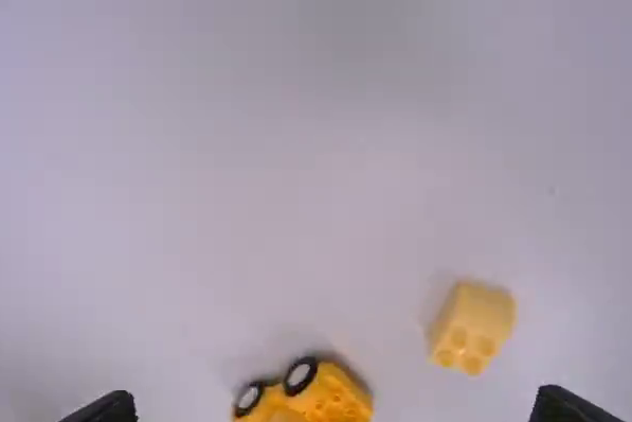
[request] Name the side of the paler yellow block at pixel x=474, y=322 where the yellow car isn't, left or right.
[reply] right
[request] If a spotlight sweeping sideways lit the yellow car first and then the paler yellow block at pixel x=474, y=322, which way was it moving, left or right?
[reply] right
